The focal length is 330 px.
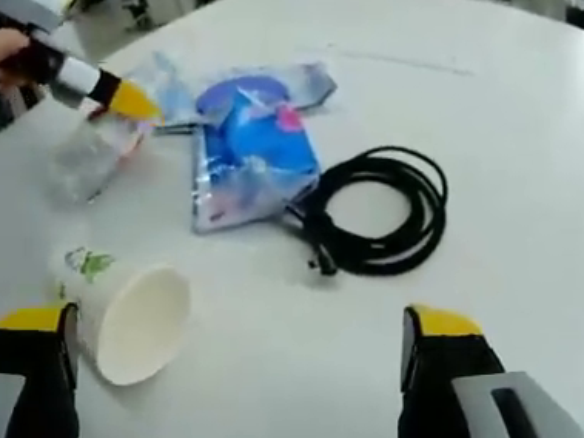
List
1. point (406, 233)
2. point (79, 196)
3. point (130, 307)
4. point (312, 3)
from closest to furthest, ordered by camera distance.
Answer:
point (130, 307)
point (406, 233)
point (79, 196)
point (312, 3)

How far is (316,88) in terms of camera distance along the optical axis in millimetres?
342

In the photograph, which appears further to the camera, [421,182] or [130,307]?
[421,182]

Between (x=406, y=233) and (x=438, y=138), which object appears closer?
(x=406, y=233)

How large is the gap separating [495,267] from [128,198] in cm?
31.0

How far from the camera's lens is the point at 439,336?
0.09m

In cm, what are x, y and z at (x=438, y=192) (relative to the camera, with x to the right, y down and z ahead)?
(11.7, -1.7, 24.0)

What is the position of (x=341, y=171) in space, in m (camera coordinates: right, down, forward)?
(0.041, -0.037, 0.263)

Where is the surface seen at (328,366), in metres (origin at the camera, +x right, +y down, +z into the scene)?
(0.024, 0.084, 0.173)

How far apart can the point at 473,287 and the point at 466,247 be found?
0.03 m

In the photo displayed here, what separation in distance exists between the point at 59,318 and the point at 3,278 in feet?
0.75

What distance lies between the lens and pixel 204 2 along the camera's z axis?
299.1 cm

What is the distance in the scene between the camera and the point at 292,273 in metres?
0.21

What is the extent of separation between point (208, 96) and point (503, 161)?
0.34 m

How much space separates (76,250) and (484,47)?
24.89 inches

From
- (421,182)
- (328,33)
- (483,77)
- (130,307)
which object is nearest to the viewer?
(130,307)

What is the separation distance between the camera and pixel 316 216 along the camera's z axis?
0.22 m

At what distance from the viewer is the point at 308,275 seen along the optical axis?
0.21 metres

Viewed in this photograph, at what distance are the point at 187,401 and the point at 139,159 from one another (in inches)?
9.79

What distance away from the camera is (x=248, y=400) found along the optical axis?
161 mm

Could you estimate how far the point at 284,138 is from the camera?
11.53 inches

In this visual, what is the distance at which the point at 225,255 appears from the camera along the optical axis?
0.748ft
